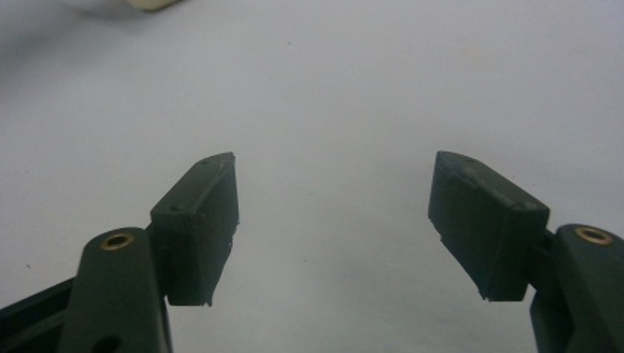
Q1. Quick one: depth of point [499, 127]? Tell me briefly.
A1. That's 18.4 cm.

Q2. Quick one: depth of point [623, 221]? Tell me briefly.
A2. That's 14.9 cm.

Q3. Quick one: depth of point [61, 222]? Tell me briefly.
A3. That's 18.9 cm.

Q4. Quick one: depth of point [328, 78]? Tell me briefly.
A4. That's 22.1 cm.

